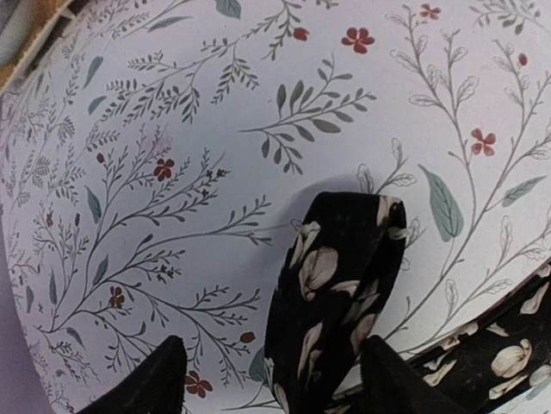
### How far is the spot at (443,347) located from the spot at (251,311)? Measure in millimetres.
93 millimeters

### What's the distance from my viewpoint to the spot at (475,92)? Measure in millimetres.
110 millimeters

### The spot at (306,282) — depth? Measure in millimetres.
101 millimeters

### what is distance of the spot at (99,127) to the camera
Measure in millimetres.
187 millimeters

### Which is farther away in this picture, the spot at (251,311) or the spot at (443,347)?
The spot at (251,311)

### Would the spot at (328,59) be more than 60 millimeters from the camera in this shot?
Yes

### How far is the spot at (399,116) from me, looking through this camera? Measure in millimetres.
122 millimeters

